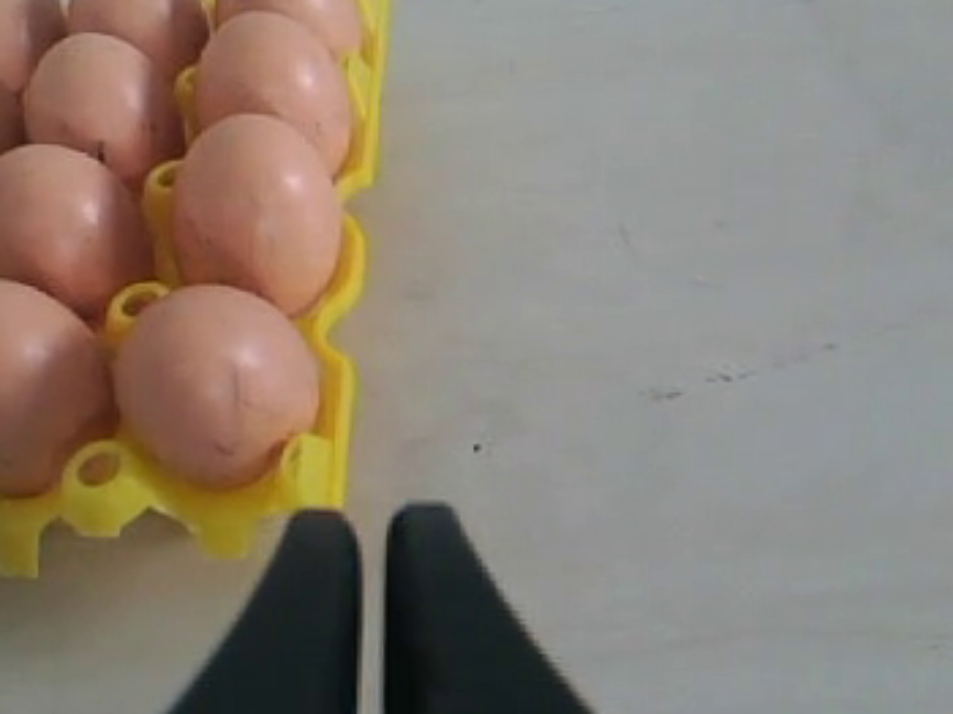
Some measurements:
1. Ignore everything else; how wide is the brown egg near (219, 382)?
1.7 inches
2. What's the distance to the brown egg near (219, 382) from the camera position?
11.1 inches
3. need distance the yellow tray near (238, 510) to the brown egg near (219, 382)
1.2 inches
